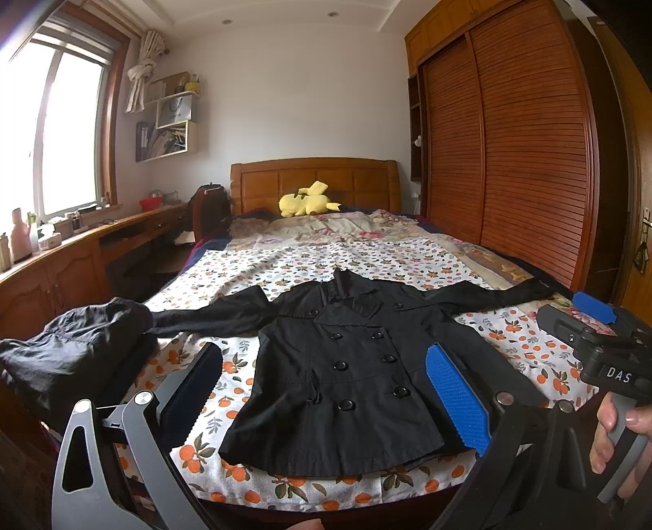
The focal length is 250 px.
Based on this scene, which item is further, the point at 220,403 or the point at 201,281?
the point at 201,281

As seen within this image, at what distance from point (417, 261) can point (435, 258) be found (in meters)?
0.089

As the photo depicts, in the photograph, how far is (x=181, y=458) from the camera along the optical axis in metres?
0.237

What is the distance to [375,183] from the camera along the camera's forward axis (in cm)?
209.8

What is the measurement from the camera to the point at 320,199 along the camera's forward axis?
190.6cm

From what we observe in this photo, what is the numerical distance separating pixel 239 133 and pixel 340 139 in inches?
35.96

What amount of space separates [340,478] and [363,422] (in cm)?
10.0

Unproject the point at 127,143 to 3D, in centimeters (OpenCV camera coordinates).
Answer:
(-170.2, -113.4, 144.0)

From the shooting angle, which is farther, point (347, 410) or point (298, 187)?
point (298, 187)

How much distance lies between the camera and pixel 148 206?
1701mm

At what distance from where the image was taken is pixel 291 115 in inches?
74.89

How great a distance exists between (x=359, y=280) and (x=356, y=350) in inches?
14.21

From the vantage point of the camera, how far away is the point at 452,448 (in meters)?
0.248

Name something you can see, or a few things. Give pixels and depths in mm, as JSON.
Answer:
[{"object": "bed", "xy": [508, 337], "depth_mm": 483}, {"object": "black coat", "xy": [342, 367], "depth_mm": 448}]

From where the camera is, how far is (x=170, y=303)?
2.363 ft

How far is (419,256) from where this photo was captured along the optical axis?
1097 mm

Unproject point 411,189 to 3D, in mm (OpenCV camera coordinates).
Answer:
(843, -823, 2234)
